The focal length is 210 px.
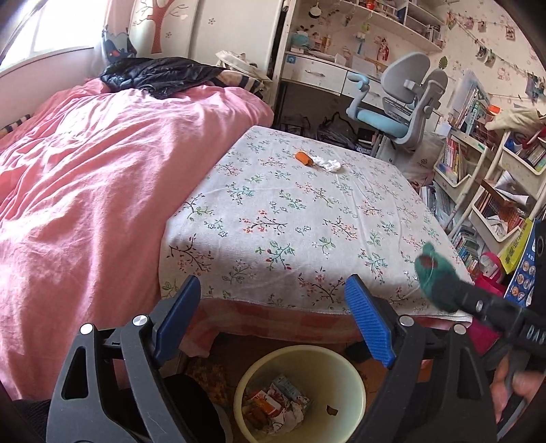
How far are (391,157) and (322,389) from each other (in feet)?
4.623

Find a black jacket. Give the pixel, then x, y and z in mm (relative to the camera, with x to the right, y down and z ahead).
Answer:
(160, 75), at (-499, -658, 671)

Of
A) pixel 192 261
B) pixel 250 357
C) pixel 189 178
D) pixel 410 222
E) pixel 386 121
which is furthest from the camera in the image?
pixel 386 121

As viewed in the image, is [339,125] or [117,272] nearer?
[117,272]

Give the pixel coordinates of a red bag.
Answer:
(488, 283)

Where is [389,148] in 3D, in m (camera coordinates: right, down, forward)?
(0.837, -0.524, 1.262)

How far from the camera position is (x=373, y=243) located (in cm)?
27.9

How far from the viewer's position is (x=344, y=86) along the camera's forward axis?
112.8 centimetres

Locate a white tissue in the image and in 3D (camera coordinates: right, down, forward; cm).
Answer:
(329, 164), at (13.3, -13.3, 46.4)

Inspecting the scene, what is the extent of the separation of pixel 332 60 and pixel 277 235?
1.411 metres

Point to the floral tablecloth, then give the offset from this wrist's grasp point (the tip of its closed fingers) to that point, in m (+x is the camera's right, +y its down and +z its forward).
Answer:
(307, 218), offset (0.050, -0.040, 0.165)

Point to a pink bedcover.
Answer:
(85, 190)

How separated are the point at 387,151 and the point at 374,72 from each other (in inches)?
31.87

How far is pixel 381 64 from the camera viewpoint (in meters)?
1.299

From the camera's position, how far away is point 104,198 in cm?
18.4

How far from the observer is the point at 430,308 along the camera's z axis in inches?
9.96

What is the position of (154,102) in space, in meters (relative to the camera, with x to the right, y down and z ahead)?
(-0.342, -0.350, 0.471)

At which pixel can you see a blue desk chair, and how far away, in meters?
[399,102], 0.790 meters

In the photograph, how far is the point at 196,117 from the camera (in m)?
0.419

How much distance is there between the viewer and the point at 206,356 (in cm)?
35.2

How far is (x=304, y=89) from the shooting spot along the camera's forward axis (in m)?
1.597

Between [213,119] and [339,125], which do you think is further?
[339,125]

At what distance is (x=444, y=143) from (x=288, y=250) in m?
1.249
